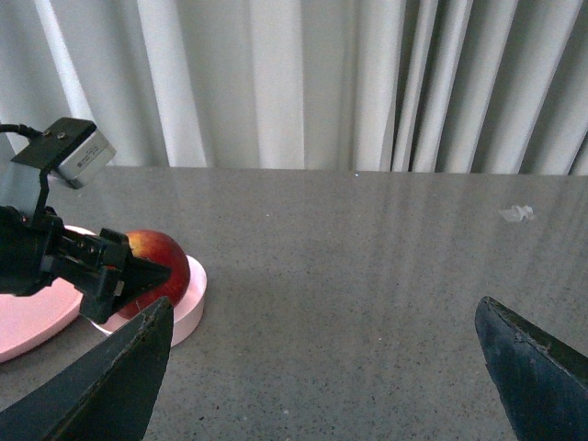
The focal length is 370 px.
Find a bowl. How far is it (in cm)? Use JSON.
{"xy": [190, 308], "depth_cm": 36.6}
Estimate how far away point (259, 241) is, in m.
0.518
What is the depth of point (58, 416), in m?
0.060
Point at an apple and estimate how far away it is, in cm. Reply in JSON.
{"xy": [158, 260], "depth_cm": 34.0}
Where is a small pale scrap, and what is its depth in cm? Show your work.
Position in the image: (516, 214)
Opposite edges: (500, 213), (533, 213)
Size in pixels = 533 - 500 = 33 px
Real size ~ 5.4 cm
Depth = focal length * real size / size in pixels = 370 * 5.4 / 33 = 60.5 cm
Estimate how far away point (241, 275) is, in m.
0.458
